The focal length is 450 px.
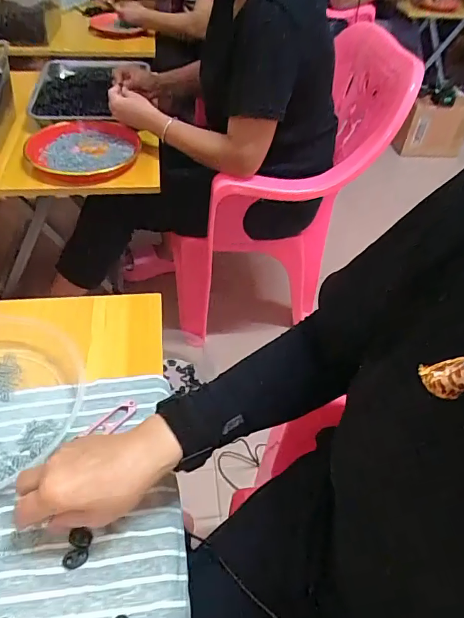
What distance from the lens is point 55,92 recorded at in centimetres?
104.7

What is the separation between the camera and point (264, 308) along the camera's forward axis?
4.344ft

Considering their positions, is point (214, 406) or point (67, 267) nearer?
point (214, 406)

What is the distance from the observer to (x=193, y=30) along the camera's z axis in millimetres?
1691

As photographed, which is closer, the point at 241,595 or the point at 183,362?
the point at 241,595

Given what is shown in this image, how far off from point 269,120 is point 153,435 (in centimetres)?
64.3

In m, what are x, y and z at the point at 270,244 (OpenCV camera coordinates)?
(0.094, -0.158, 1.106)

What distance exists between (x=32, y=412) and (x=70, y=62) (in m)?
1.120

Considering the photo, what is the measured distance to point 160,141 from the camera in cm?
92.2

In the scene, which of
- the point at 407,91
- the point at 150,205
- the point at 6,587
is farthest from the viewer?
the point at 150,205

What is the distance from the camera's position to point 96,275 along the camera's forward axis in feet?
3.879

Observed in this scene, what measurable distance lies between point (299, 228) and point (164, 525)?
2.645 ft

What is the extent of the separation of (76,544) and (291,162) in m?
0.813

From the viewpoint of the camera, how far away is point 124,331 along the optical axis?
2.136 feet

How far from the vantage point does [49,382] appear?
54.9cm

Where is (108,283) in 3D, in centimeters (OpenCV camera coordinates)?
(-33.7, -7.0, 122.9)

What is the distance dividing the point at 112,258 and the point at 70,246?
0.374 ft

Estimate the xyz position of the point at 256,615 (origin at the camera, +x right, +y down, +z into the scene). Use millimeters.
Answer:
(23, 284, 417)

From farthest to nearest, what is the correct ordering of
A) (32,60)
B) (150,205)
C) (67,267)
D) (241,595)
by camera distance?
1. (32,60)
2. (67,267)
3. (150,205)
4. (241,595)

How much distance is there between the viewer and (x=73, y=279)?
1161 mm

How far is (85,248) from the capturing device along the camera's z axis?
3.490 feet

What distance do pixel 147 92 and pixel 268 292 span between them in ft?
1.959
